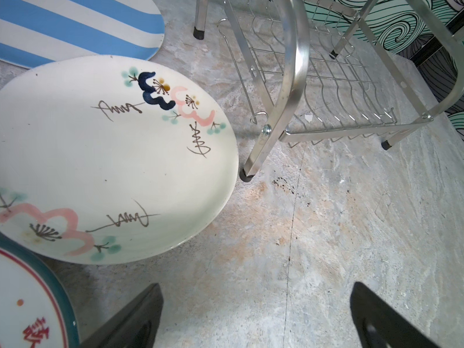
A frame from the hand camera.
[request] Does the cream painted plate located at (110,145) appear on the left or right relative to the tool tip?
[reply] The cream painted plate located at (110,145) is positioned to the gripper's left.
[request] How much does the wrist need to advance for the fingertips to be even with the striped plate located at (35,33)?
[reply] Along the gripper's pointing direction, the striped plate located at (35,33) lies ahead of the fingertips by 184mm.
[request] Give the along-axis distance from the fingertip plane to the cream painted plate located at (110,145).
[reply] The forward distance from the fingertips along the gripper's axis to the cream painted plate located at (110,145) is 118mm.
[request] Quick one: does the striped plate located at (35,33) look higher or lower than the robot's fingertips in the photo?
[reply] In the photo, the striped plate located at (35,33) appears higher than the robot's fingertips.
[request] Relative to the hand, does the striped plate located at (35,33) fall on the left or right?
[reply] To center on the striped plate located at (35,33), the arm must translate left.
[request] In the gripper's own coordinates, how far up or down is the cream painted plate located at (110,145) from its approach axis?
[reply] The gripper's vertical error to the cream painted plate located at (110,145), expressed in its own frame, is 31mm up.
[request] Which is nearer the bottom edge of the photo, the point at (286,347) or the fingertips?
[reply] The point at (286,347) is nearer the bottom of the photo than the fingertips.
